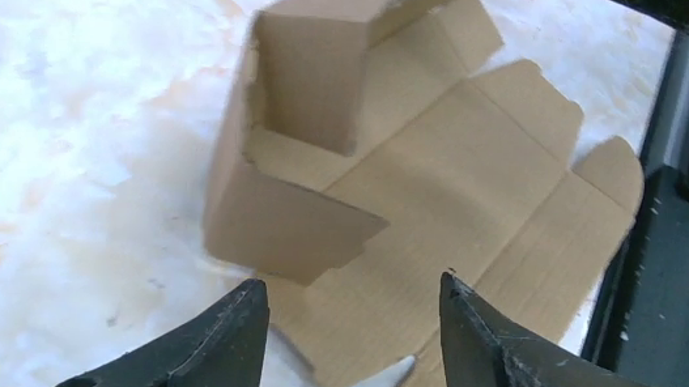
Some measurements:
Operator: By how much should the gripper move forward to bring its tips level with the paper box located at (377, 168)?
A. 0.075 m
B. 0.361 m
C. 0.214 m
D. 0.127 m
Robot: D. 0.127 m
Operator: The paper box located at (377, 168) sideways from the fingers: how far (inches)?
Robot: right by 0.6 in
